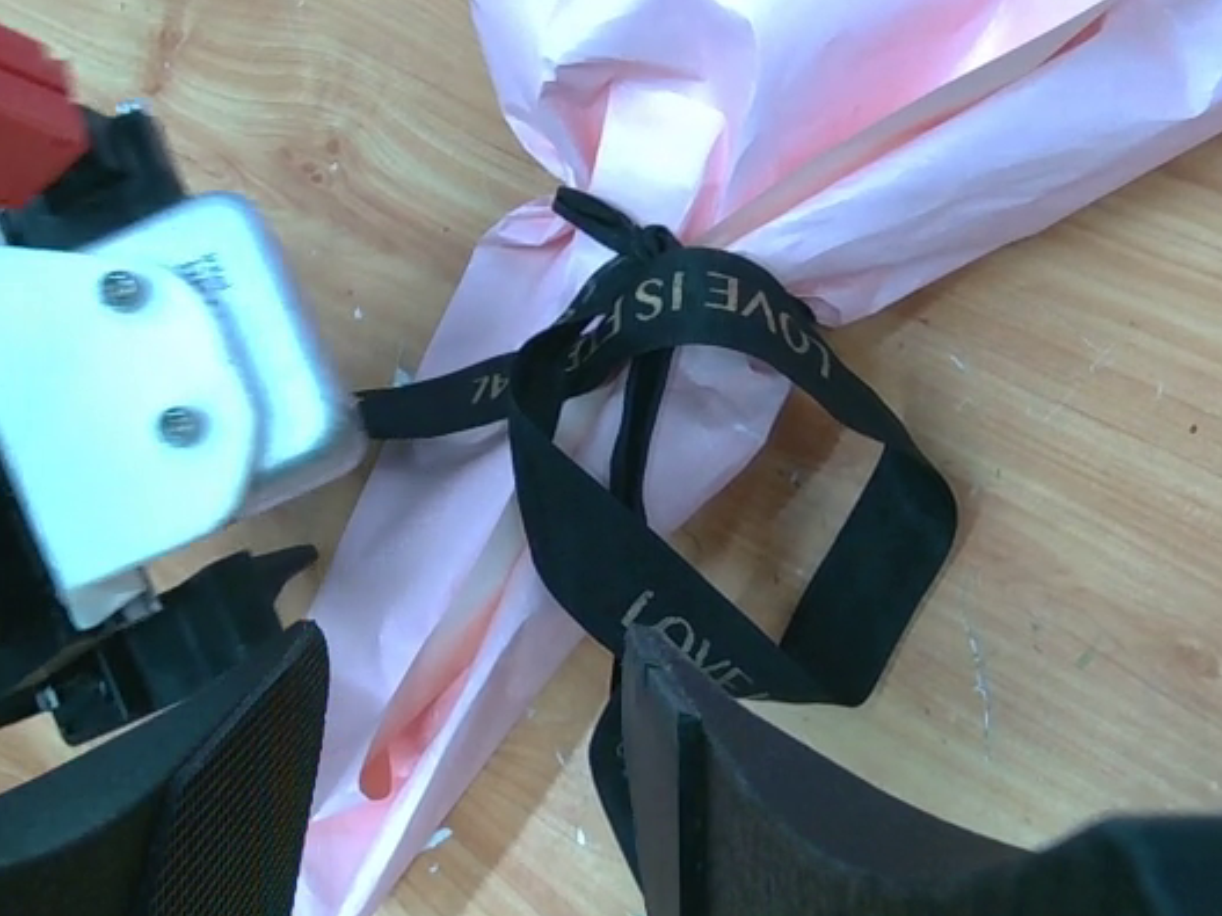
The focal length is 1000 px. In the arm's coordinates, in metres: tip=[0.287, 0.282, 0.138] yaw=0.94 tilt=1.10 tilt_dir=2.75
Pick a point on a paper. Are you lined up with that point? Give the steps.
Paper: at (854, 119)
Spot straight below the gripper: (684, 669)
Offset right in the picture ≈ 0.054 m
Offset up in the picture ≈ 0.109 m
Picture right, in the arm's axes = (cos(yaw), sin(yaw)) = (cos(0.94), sin(0.94)) = (0.590, 0.808)
Picture up, in the arm's axes = (-sin(yaw), cos(yaw)) = (-0.808, 0.590)
Move = offset right × picture right + offset up × picture up = 0.054 × (0.590, 0.808) + 0.109 × (-0.808, 0.590) = (-0.056, 0.108) m
New position = tip + move = (0.287, 0.282) + (-0.056, 0.108) = (0.231, 0.390) m
Distance to move = √((-0.056)² + 0.108²) = 0.122 m
Lined up (within 0.02 m)? 0.122 ≥ 0.02, so no
